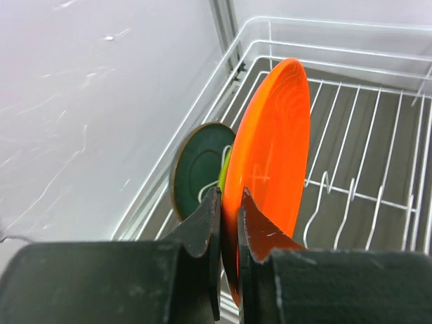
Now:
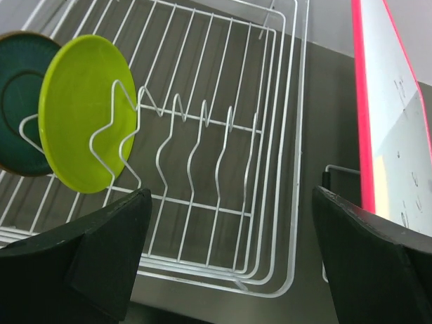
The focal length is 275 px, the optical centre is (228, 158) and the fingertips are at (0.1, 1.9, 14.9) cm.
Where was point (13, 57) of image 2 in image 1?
[201, 141]
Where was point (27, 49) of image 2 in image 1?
[209, 134]
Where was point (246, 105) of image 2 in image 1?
[396, 178]
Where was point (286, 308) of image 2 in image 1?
out of view
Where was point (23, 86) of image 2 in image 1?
[203, 160]
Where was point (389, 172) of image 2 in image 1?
out of view
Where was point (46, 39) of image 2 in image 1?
[221, 125]
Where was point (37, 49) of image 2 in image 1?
[215, 133]
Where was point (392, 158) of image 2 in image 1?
out of view
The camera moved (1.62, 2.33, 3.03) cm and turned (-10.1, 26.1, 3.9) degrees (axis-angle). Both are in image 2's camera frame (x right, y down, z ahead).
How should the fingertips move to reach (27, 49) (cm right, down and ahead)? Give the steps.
Match in image 1: (209, 134)
Lens distortion: small, but the parallax is too slight for a reliable depth
Estimated depth ≈ 25.3 cm
Right of the camera ≈ -18.8 cm
Down from the camera ≈ -10.2 cm
Offset = (right, down, depth) − fingertips = (-18.8, -10.2, 25.3) − (0.1, 1.9, 14.9) = (-18.9, -12.1, 10.4) cm
Between the fingers? no
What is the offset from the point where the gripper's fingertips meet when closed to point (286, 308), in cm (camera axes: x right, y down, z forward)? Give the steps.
Match in image 1: out of view, so can't triangulate
Estimated depth ≈ 30.5 cm
Right of the camera ≈ 6.6 cm
Down from the camera ≈ 16.8 cm
Offset = (right, down, depth) − fingertips = (6.6, 16.8, 30.5) − (0.1, 1.9, 14.9) = (6.5, 14.9, 15.6) cm
Between the fingers? no
